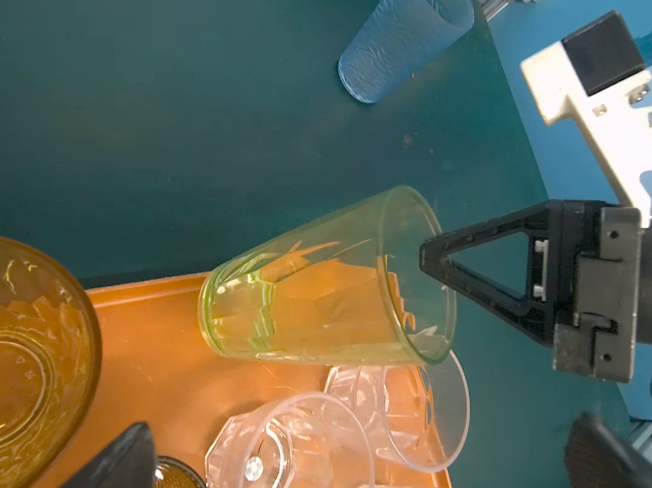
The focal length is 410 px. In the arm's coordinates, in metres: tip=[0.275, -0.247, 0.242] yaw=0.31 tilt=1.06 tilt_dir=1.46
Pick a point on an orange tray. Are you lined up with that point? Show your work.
Orange tray: at (171, 385)
Spot straight below the gripper: (145, 429)
Gap right in the picture ≈ 0.010 m
Gap up in the picture ≈ 0.023 m
Picture right, in the arm's axes = (cos(yaw), sin(yaw)) = (cos(0.31), sin(0.31)) = (0.952, 0.305)
Picture up, in the arm's axes = (-sin(yaw), cos(yaw)) = (-0.305, 0.952)
Move = gap right × picture right + gap up × picture up = 0.010 × (0.952, 0.305) + 0.023 × (-0.305, 0.952) = (0.003, 0.025) m
Goal = tip + move = (0.275, -0.247) + (0.003, 0.025) = (0.278, -0.222) m
Length of the move = √(0.003² + 0.025²) = 0.025 m
Lined up (within 0.02 m)? 0.025 ≥ 0.02, so no
